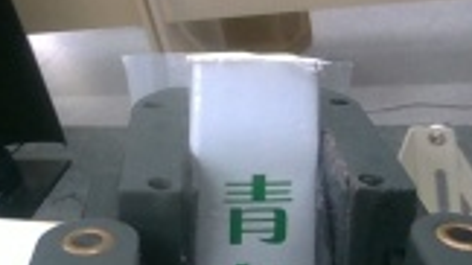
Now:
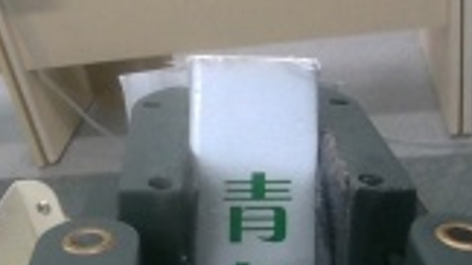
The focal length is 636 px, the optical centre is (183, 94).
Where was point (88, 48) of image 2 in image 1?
[228, 2]
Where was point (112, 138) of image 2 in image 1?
hidden
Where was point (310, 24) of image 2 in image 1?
out of view
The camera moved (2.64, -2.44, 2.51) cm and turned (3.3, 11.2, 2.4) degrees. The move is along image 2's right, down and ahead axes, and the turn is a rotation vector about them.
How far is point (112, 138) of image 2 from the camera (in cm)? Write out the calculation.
In image 1: hidden, so can't triangulate
Depth by eye ≈ 200.9 cm
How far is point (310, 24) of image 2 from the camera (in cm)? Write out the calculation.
In image 1: out of view, so can't triangulate
Depth by eye ≈ 157.3 cm
